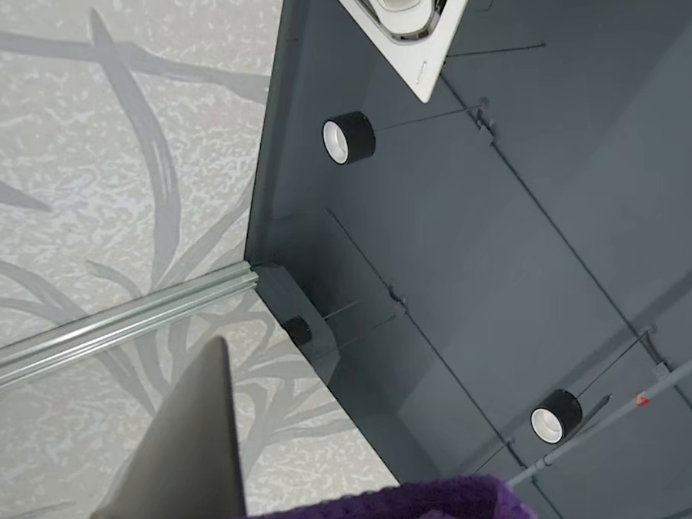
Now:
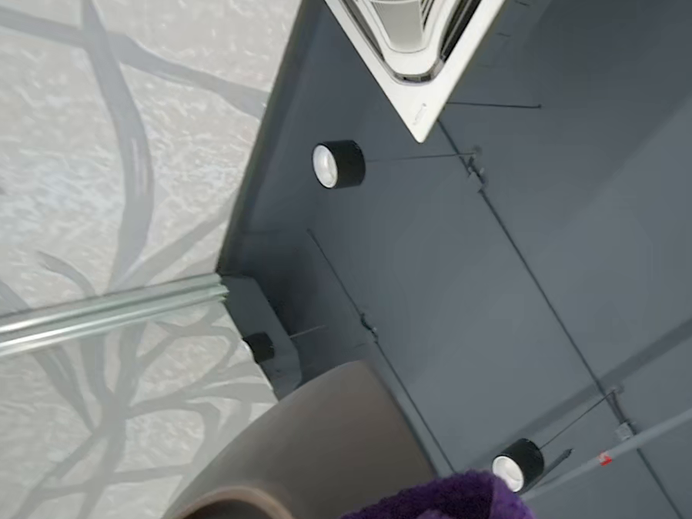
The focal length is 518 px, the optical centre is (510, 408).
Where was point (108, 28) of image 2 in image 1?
[116, 39]
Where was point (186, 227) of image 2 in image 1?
[212, 220]
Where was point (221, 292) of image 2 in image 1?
[252, 278]
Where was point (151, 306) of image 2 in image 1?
[191, 300]
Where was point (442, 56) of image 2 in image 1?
[437, 7]
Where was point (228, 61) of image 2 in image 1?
[228, 51]
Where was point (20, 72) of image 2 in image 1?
[48, 95]
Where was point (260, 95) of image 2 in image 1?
[262, 81]
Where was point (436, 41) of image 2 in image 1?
out of view
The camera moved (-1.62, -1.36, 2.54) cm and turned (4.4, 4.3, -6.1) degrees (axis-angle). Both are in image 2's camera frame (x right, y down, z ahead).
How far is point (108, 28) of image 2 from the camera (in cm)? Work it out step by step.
Match in image 1: (116, 39)
Lens distortion: small, but non-square pixels can throw off triangulation
Depth by eye ≈ 40.4 cm
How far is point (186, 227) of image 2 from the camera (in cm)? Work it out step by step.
Match in image 1: (212, 220)
Lens distortion: small, but non-square pixels can throw off triangulation
Depth by eye ≈ 64.4 cm
